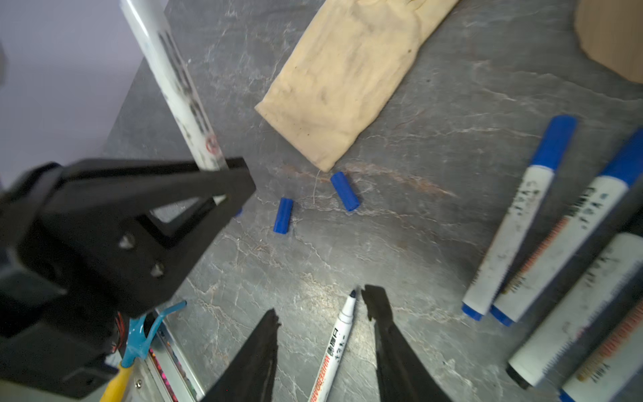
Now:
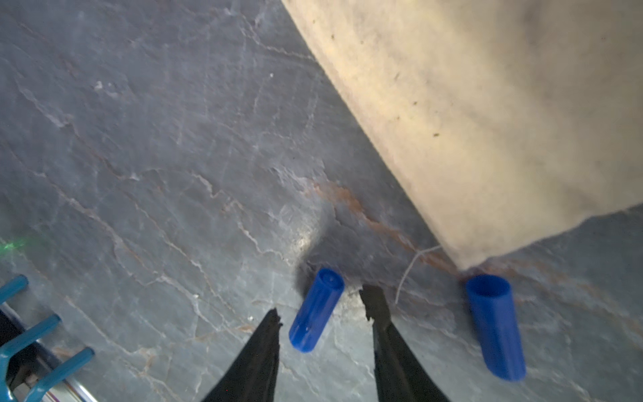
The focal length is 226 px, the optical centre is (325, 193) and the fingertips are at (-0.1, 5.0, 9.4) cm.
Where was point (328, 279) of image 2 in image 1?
[287, 200]
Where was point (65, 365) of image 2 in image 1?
[164, 313]
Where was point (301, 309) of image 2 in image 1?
[278, 217]
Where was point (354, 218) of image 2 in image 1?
[294, 174]
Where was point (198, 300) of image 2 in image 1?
[239, 241]
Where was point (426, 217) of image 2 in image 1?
[311, 161]
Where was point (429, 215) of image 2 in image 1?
[311, 160]
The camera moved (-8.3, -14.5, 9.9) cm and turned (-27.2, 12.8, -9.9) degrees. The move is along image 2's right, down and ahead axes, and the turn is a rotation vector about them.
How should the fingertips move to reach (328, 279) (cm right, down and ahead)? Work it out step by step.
In image 1: (287, 200)
Lens distortion: small
Corrected for the turn = (287, 200) rotated by (27.2, -12.8, 9.9) degrees = (233, 68)
Shift in y = 68 - 279 = -211 px
Pixels from centre = 68 - 193 = -125 px
Depth = (focal length × move down - pixels from centre × move ahead) / shift = (226 × (-14.5) - (-125) × 9.9) / (-211) = (-3277 - (-1237.5)) / (-211) = -2039.5 / (-211) = 9.7 cm
Right of the camera ≈ 0.1 cm
Down from the camera ≈ 3.5 cm
From the fingertips = (right, down, depth) - fingertips = (0.1, 3.5, 9.7) - (-0.1, 5.0, 9.4) = (0.2, -1.5, 0.3) cm
Between the fingers? maybe
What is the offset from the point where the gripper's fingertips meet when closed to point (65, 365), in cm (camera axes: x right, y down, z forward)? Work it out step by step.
In image 1: (164, 313)
Lens distortion: small
Corrected for the turn = (164, 313) rotated by (27.2, -12.8, 9.9) degrees = (85, 172)
Shift in y = 172 - 365 = -193 px
Pixels from centre = 172 - 193 = -21 px
Depth = (focal length × move down - pixels from centre × move ahead) / shift = (226 × (-14.5) - (-21) × 9.9) / (-193) = (-3277 - (-207.9)) / (-193) = -3069.1 / (-193) = 15.9 cm
Right of the camera ≈ -18.4 cm
Down from the camera ≈ 11.4 cm
From the fingertips = (right, down, depth) - fingertips = (-18.4, 11.4, 15.9) - (-0.1, 5.0, 9.4) = (-18.3, 6.4, 6.5) cm
Between the fingers? no
